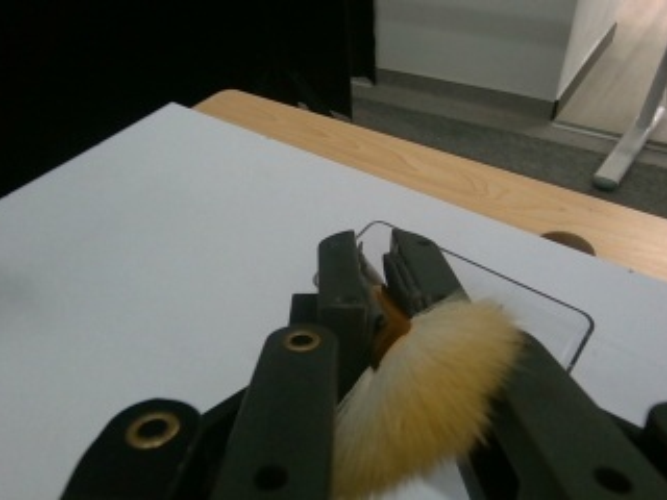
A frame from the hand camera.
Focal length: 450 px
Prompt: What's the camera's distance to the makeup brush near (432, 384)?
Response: 0.07 m

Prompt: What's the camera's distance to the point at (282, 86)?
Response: 1.40 m

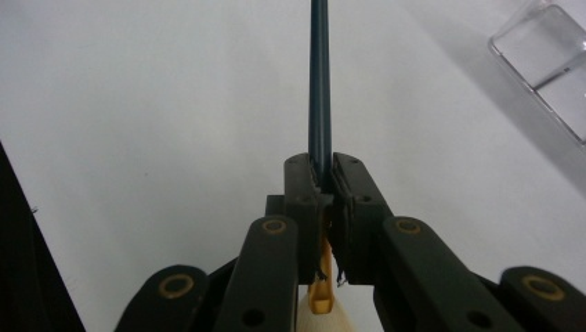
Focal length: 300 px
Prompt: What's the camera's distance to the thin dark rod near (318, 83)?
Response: 0.11 m

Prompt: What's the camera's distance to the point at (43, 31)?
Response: 0.21 m

